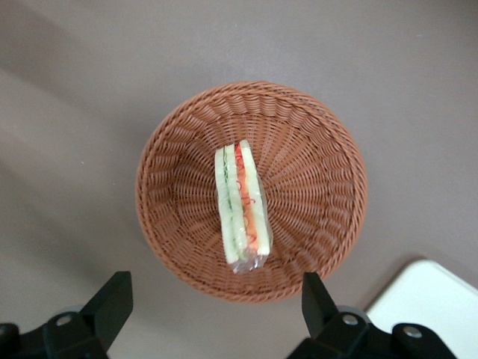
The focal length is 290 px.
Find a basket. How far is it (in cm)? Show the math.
Position in the image: (309, 164)
Endpoints: (152, 247), (349, 135)
Apparent size = √((349 − 152)² + (247 − 135)²) = 227 px
Physical size ≈ 29.0 cm
Depth = focal length × physical size / apparent size = 290 × 29.0 / 227 = 37.0 cm
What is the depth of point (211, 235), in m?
0.425
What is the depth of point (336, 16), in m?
0.363
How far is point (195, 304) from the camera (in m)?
0.462
